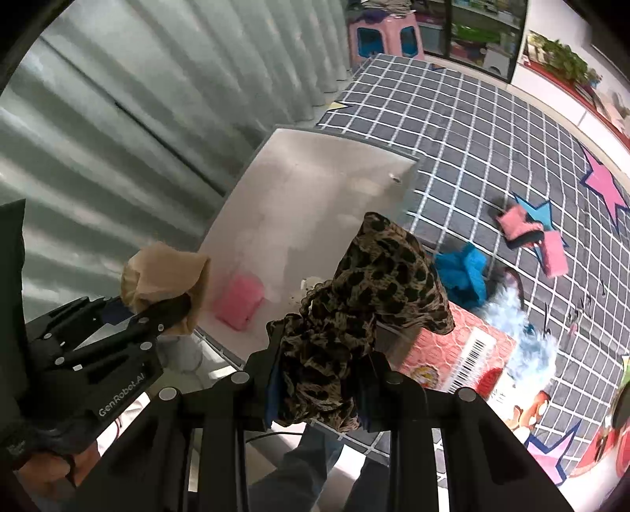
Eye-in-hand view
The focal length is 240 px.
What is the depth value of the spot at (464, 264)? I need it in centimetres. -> 23.4 centimetres
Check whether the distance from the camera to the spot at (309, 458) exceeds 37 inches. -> no
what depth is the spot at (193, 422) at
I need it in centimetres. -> 6.0 centimetres
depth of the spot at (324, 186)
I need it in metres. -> 0.355 metres
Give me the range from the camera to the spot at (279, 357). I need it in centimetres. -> 9.2 centimetres
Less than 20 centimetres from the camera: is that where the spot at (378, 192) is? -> no
